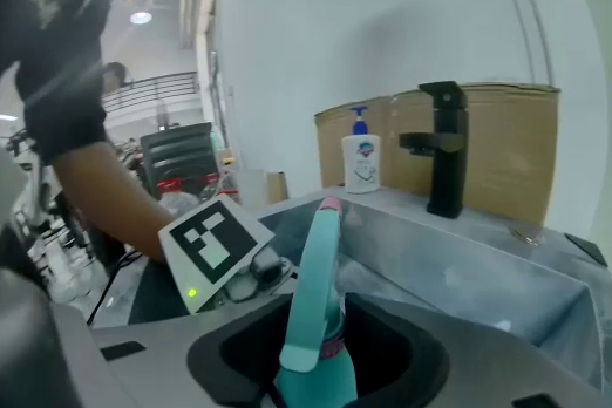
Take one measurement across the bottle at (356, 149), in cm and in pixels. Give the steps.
True span ≈ 7.4 cm
Edges: (342, 149), (379, 149)
Apparent span = 379 − 342 = 37 px
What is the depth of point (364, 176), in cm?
34.6
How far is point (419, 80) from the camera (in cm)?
28.6
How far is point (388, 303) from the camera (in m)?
0.08
